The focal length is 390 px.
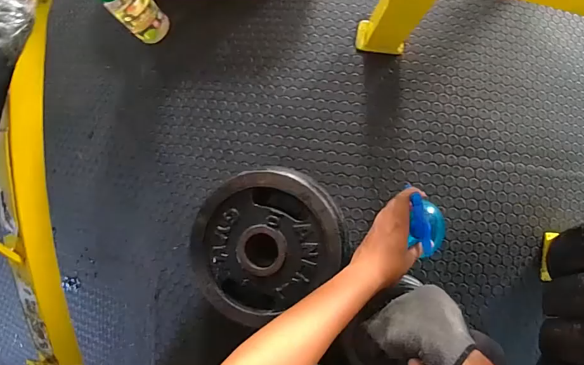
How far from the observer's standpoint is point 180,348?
2.302ft

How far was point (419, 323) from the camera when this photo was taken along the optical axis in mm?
357

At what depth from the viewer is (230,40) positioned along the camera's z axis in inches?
29.73

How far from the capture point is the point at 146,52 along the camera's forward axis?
0.792 metres

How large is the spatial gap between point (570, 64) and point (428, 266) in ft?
1.689

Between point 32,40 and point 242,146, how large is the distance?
42.9 centimetres

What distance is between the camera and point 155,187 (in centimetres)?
75.7

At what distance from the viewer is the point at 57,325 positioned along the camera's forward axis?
505 mm

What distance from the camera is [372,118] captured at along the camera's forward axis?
0.696 meters

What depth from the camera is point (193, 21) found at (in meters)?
0.769

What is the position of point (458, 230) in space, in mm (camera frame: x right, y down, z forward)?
(293, 89, 646)

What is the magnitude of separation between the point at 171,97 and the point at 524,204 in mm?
720

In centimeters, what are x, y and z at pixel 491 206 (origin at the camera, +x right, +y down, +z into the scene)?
(35.5, 4.7, 63.5)

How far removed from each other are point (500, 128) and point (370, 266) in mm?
394

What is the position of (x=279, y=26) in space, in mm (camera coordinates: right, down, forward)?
(-33, -310, 743)

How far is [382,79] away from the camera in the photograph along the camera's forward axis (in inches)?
27.40
